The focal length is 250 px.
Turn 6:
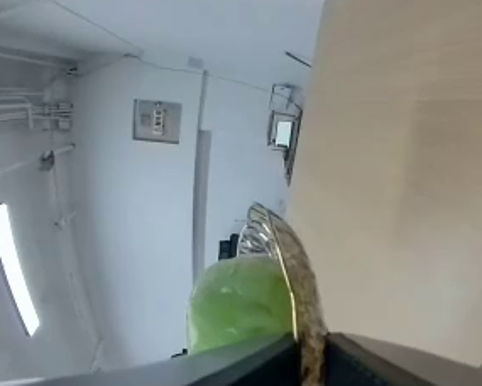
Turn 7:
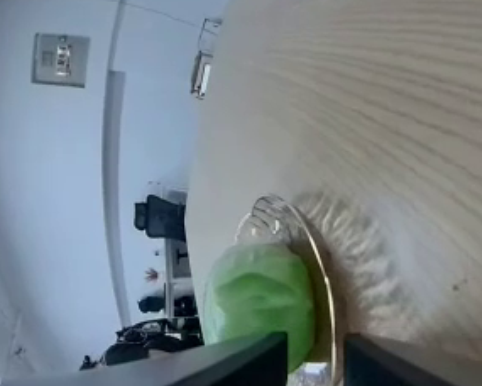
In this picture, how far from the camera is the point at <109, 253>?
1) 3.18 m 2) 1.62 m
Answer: 1
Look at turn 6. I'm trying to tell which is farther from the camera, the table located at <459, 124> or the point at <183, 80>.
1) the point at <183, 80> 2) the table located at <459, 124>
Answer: 1
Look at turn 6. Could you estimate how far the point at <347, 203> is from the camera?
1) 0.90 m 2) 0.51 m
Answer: 2
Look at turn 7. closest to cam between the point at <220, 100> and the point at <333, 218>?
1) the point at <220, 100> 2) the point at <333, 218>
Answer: 2
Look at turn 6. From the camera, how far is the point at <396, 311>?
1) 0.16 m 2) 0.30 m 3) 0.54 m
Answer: 2
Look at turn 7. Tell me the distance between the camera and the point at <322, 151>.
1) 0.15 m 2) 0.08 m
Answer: 1
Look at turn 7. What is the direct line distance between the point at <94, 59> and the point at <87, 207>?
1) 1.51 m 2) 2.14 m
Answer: 1
